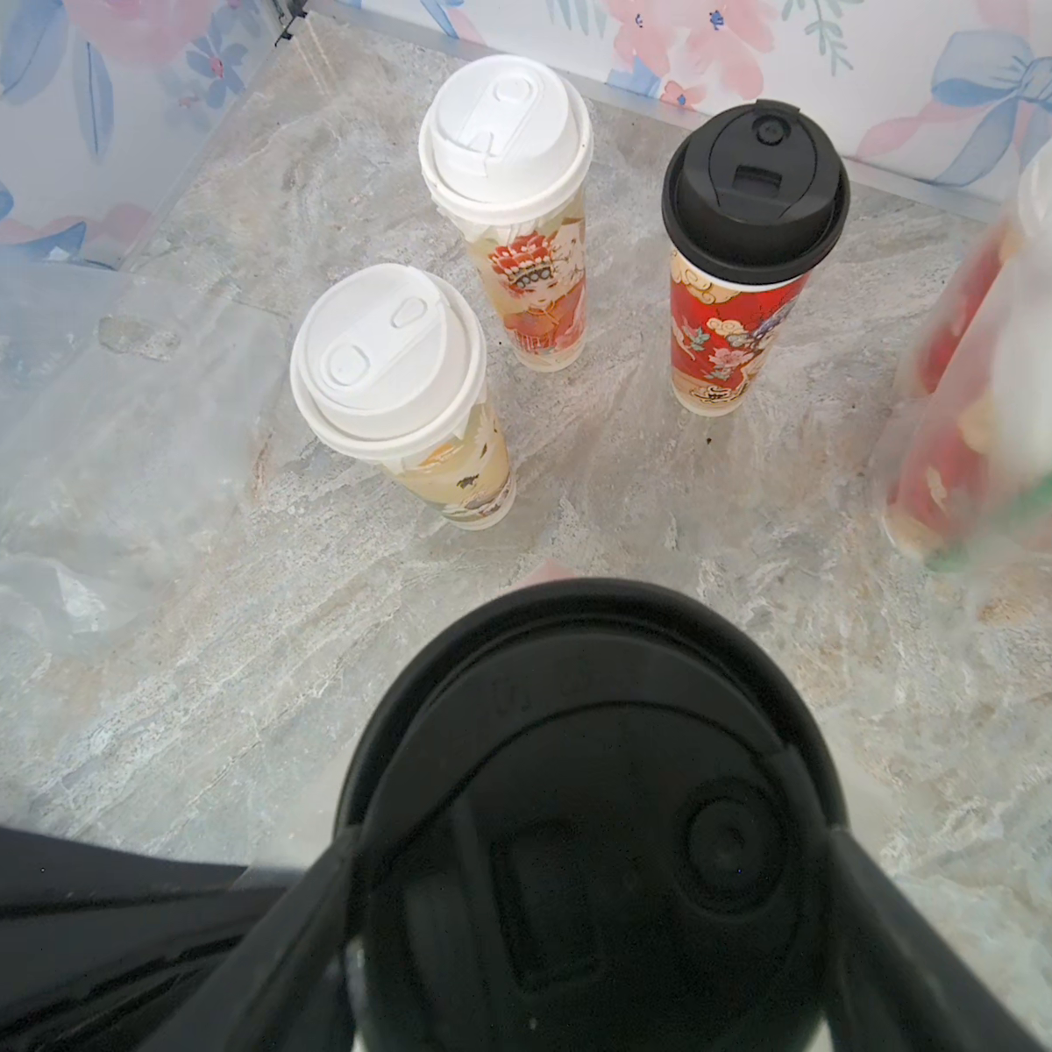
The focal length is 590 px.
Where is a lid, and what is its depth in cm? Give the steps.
Location: (758, 181)
Edge pixels: (685, 257), (827, 136)
Size in the image = √((827 − 685)² + (257 − 136)²) = 187 px
Actual size ≈ 8.6 cm
Distance from the camera = focal length × actual size / size in the image = 590 × 8.6 / 187 = 27.1 cm
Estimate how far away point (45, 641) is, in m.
0.42
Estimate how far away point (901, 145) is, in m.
0.49
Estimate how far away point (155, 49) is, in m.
0.53
